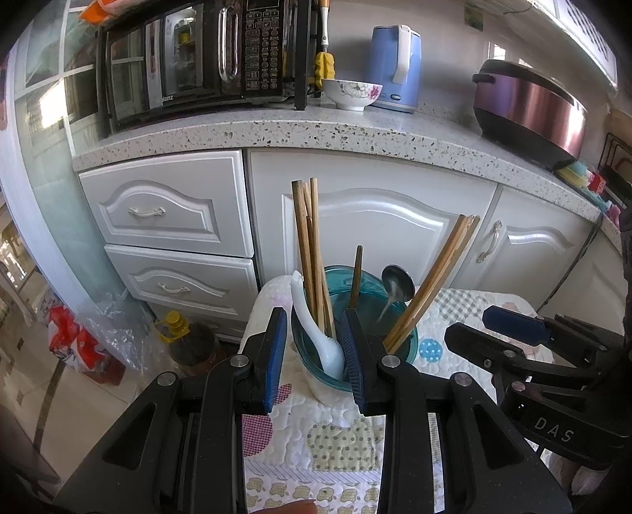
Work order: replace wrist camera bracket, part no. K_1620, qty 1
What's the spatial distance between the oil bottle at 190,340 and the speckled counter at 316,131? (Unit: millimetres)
About 604 mm
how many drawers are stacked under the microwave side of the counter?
two drawers
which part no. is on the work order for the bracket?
K_1620
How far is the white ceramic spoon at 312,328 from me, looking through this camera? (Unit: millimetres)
About 202 mm
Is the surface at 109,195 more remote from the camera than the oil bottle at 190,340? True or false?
False
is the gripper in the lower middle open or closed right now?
It's open, with a gap between the fingers.
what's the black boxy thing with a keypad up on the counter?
It's a microwave oven.
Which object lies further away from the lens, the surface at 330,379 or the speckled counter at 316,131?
The speckled counter at 316,131
